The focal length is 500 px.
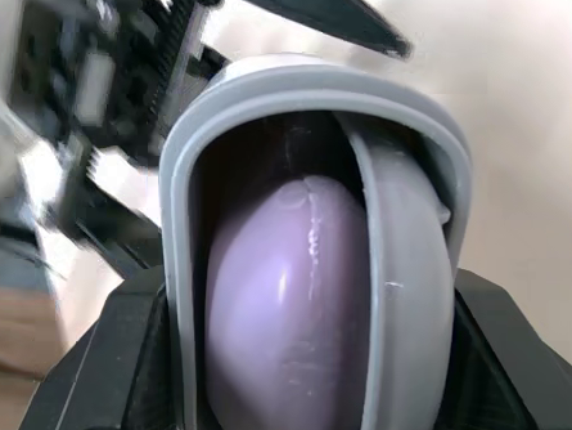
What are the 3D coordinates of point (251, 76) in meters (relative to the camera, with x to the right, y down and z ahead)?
(-0.004, -0.017, 0.062)

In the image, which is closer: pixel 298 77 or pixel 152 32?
pixel 298 77

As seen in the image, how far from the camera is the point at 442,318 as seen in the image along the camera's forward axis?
0.205 feet

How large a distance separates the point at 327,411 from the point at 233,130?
0.132ft

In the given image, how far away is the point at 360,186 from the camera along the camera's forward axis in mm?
69

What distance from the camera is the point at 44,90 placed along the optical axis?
0.15 m

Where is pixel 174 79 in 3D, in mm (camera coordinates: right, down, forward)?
(-37, -45, 167)

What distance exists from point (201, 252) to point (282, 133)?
2.1 cm

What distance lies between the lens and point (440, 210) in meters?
0.07

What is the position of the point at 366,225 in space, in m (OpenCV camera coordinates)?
(0.010, 0.001, 0.064)

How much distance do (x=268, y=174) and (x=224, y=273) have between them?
0.049 ft

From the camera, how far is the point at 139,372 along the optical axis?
2.30 inches

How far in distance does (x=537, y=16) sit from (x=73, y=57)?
13.1 cm

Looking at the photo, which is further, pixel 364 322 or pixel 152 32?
pixel 152 32

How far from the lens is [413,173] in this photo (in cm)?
6.6

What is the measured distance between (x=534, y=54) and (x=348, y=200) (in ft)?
0.34

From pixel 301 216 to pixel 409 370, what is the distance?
0.02 meters

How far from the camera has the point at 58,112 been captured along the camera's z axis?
0.15m

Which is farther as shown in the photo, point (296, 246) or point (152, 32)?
point (152, 32)

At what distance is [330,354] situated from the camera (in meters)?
0.06

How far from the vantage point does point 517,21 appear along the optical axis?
14.8 centimetres
